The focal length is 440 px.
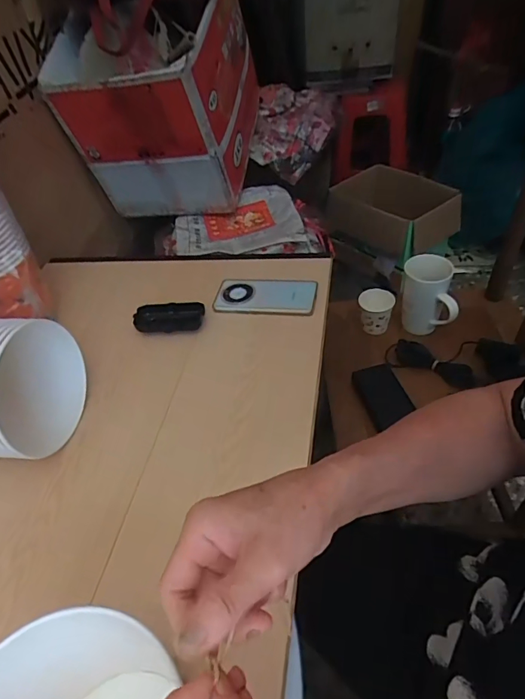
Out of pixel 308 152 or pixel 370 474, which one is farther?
pixel 308 152

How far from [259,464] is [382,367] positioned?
1.304 feet

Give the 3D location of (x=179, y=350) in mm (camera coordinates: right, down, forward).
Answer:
(-123, 1, 652)

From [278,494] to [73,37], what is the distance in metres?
1.247

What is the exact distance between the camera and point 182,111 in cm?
91.1

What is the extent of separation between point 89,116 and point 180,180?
0.805 ft

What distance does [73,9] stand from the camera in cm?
101.3

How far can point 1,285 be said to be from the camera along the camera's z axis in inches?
24.60

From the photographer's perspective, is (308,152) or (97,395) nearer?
(97,395)

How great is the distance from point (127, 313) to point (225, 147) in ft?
1.888

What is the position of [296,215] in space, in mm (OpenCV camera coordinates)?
(91, -354, 1166)

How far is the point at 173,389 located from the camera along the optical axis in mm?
601

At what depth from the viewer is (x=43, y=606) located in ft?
1.444

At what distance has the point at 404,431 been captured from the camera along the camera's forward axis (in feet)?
1.128

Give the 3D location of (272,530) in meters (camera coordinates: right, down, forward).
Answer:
(0.006, 0.104, 0.254)

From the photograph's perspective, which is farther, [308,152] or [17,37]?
[308,152]

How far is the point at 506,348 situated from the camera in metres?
0.812

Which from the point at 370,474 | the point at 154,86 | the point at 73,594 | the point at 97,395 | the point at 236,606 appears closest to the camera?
the point at 236,606

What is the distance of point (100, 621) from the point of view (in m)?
0.305

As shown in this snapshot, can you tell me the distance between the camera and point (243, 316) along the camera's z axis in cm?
69.9

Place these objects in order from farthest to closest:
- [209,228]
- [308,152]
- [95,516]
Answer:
[308,152]
[209,228]
[95,516]

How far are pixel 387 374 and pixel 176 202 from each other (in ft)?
2.484

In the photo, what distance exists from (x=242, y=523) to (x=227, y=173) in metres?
1.062
